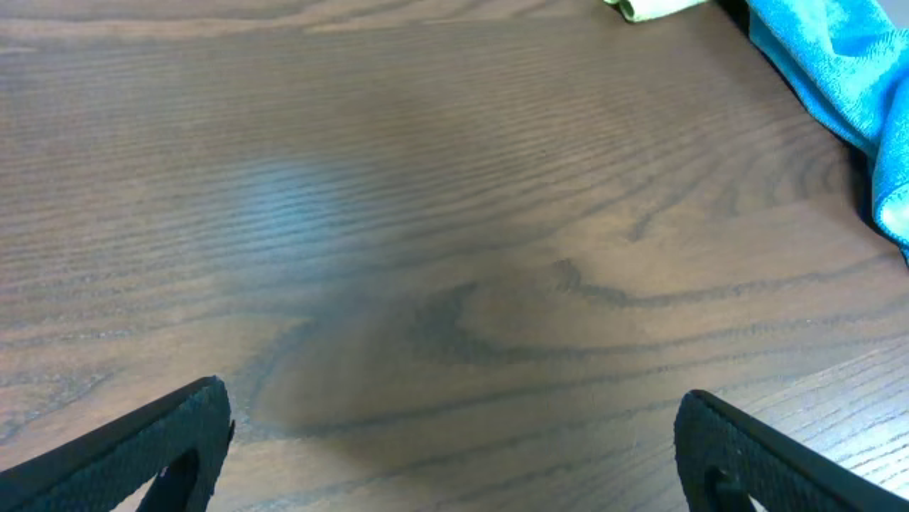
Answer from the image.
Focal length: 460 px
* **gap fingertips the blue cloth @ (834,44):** 16 in.
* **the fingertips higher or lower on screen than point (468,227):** Lower.
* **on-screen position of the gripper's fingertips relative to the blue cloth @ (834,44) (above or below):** Below.
